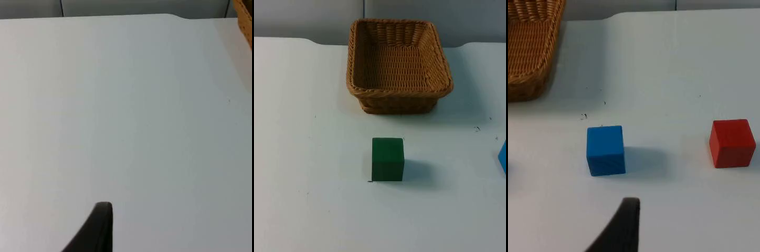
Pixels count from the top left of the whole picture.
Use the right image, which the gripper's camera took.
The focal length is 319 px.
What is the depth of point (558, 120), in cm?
52.7
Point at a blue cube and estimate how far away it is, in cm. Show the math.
Position in the image: (605, 150)
Edges: (602, 126), (606, 174)
Size in the image = √((606 - 602)² + (174 - 126)²) = 48 px
Physical size ≈ 6.9 cm
Distance = focal length · physical size / size in the image = 319 · 6.9 / 48 = 45.9 cm
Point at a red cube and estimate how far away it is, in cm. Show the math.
Position in the image: (732, 142)
Edges: (731, 119), (733, 166)
Size in the image = √((733 - 731)² + (166 - 119)²) = 47 px
Physical size ≈ 6.7 cm
Distance = focal length · physical size / size in the image = 319 · 6.7 / 47 = 45.5 cm
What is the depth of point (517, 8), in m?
0.694
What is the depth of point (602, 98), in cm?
56.0
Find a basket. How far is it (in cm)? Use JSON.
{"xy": [521, 58], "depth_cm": 62.7}
